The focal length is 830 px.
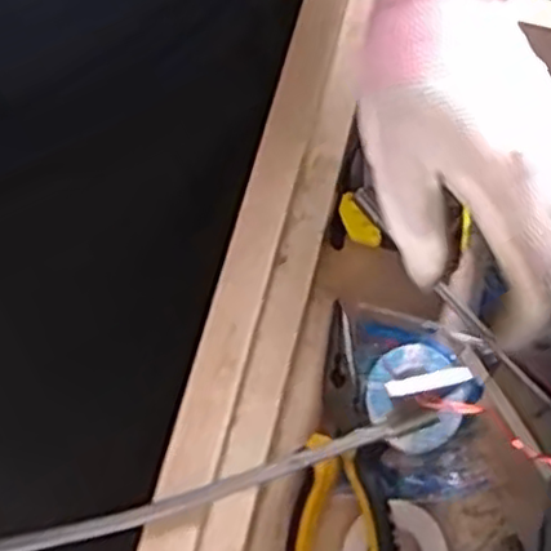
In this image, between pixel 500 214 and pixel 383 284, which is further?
pixel 383 284

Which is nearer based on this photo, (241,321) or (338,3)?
(241,321)

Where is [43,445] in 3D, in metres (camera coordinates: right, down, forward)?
(-0.112, 0.081, 0.454)

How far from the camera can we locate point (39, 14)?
30.1cm

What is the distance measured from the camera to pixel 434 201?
0.32 m

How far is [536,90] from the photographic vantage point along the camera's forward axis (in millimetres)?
314

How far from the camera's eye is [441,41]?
297mm

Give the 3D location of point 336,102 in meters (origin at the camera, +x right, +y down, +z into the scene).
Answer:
(0.029, -0.084, 0.397)

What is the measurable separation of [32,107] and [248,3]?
10.8 cm

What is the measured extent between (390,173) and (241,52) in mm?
132

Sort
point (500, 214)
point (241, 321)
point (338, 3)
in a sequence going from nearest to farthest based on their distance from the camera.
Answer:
point (500, 214)
point (241, 321)
point (338, 3)

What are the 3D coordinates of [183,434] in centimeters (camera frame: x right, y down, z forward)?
(-3.3, 5.8, 34.2)

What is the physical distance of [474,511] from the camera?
424 mm

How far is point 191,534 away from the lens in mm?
337

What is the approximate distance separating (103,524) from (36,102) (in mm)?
166

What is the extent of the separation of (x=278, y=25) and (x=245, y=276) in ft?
0.44

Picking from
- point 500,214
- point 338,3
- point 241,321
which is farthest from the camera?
point 338,3

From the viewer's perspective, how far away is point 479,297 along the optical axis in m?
0.45

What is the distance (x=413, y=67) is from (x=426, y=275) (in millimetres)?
87

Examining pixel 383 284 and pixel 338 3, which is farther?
pixel 383 284

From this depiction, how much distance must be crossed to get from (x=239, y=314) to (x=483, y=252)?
16.2 centimetres

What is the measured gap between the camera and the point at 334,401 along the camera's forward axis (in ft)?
1.39

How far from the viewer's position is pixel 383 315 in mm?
441
